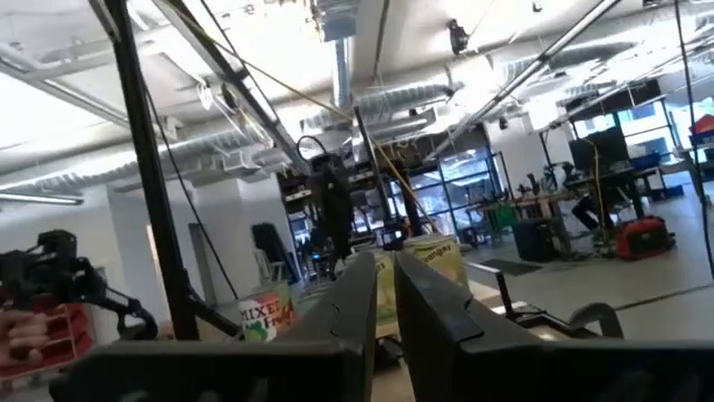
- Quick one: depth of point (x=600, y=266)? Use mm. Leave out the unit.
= 3914
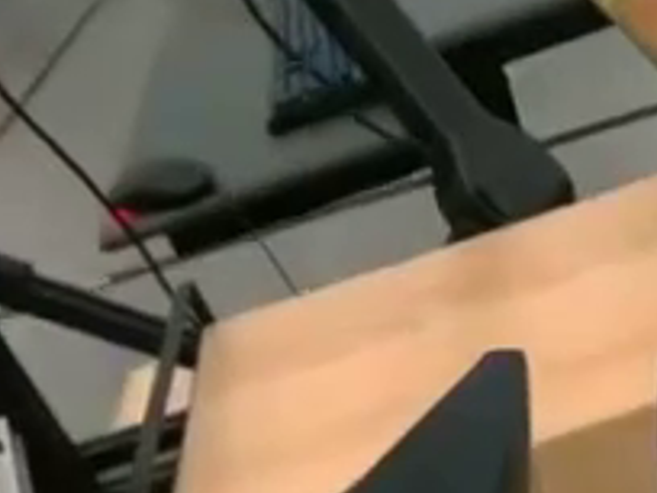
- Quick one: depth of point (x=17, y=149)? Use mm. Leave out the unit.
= 4207
